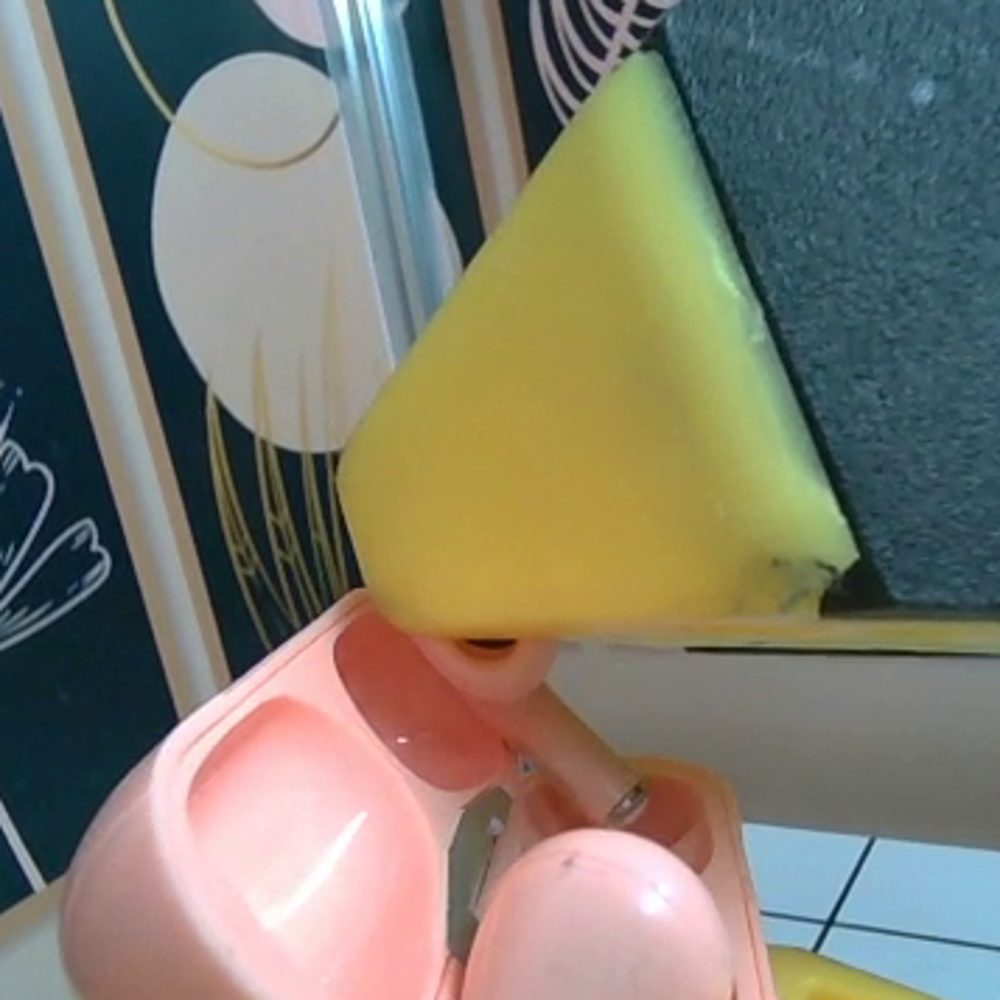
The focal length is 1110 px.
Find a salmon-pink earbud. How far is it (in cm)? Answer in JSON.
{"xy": [598, 973], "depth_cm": 5.8}
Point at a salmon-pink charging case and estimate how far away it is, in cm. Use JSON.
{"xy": [261, 967], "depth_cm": 5.5}
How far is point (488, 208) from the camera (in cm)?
76.1
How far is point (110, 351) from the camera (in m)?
0.599
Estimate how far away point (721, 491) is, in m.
0.063
